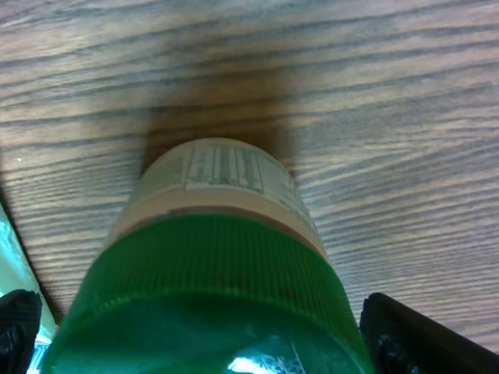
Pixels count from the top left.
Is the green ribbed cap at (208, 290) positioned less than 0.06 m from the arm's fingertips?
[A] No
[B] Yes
[B] Yes
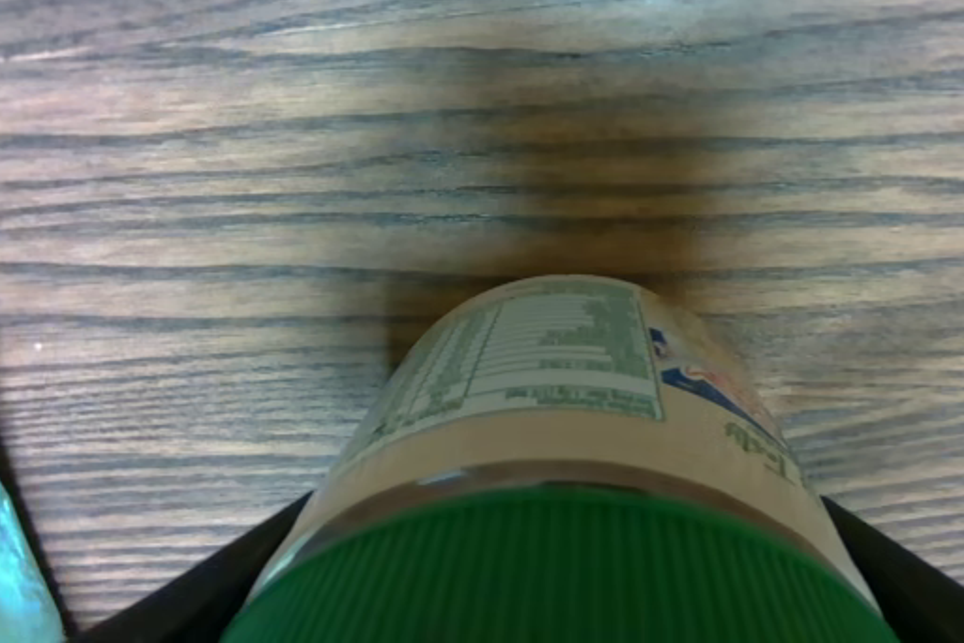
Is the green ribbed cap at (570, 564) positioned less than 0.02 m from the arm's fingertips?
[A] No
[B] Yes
[A] No
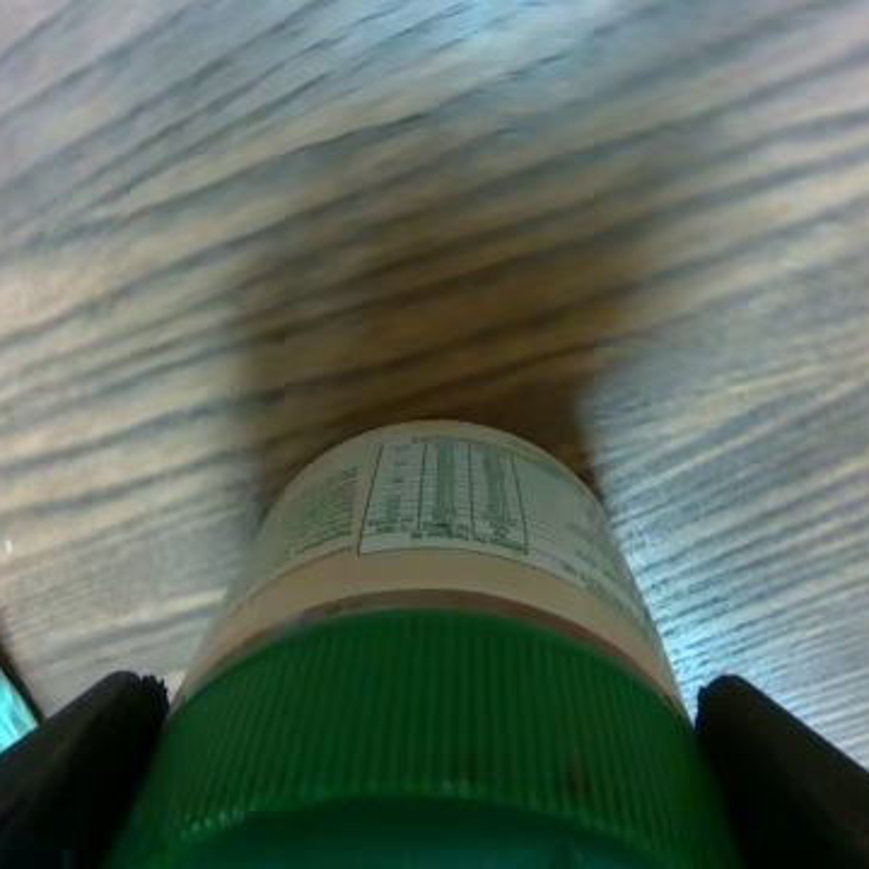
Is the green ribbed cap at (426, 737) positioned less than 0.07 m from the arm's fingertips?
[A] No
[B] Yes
[B] Yes
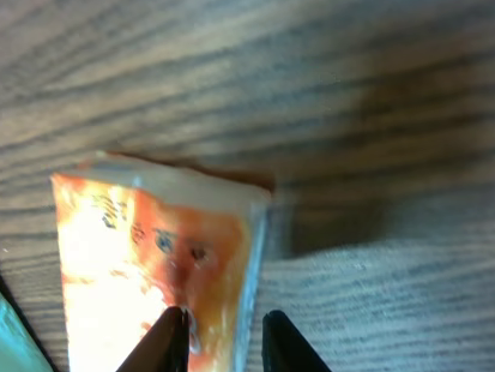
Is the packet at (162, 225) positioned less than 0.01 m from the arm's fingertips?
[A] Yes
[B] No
[B] No
